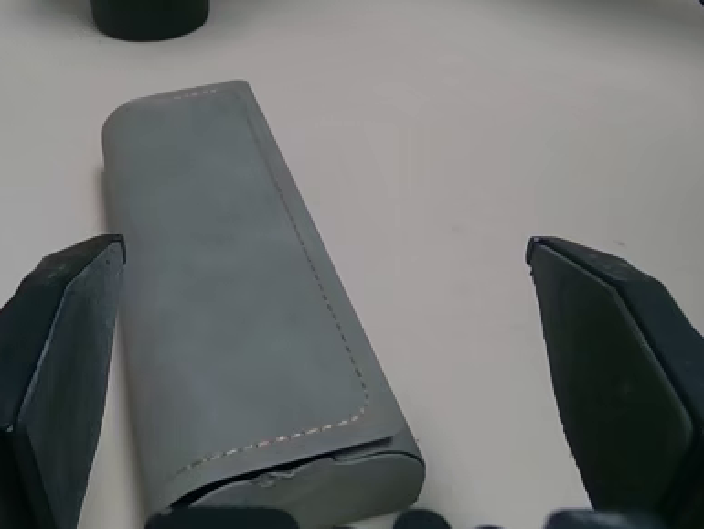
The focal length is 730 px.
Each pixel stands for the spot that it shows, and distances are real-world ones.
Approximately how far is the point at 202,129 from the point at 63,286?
14.5 centimetres

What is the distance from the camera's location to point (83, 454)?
0.094 meters

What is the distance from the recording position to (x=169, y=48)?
13.24 inches

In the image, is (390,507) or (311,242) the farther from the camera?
(311,242)

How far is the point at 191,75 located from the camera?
1.036ft

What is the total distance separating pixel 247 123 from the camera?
23.3 cm

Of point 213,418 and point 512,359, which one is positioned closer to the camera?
point 213,418

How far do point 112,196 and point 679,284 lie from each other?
17.5 cm

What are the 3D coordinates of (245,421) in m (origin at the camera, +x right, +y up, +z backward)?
(-0.022, -0.032, -0.149)

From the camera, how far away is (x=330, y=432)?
14.9cm

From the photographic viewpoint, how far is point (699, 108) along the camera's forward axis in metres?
0.314

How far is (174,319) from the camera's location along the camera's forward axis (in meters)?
0.169

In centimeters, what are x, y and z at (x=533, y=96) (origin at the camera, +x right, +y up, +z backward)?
(7.7, 7.3, -31.6)

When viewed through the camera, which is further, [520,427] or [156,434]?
[520,427]

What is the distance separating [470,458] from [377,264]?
7.1cm

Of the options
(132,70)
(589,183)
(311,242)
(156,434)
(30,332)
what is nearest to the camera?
(30,332)

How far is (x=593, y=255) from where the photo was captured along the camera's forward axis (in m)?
0.115

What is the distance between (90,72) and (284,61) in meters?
0.090

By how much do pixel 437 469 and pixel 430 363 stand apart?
3.3cm

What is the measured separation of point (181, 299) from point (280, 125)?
0.133m

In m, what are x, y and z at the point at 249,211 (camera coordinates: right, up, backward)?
(-0.029, 0.015, -0.200)

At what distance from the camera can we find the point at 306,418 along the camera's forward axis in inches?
5.96

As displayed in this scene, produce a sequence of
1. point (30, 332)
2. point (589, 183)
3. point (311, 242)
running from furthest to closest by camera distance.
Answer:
point (589, 183), point (311, 242), point (30, 332)
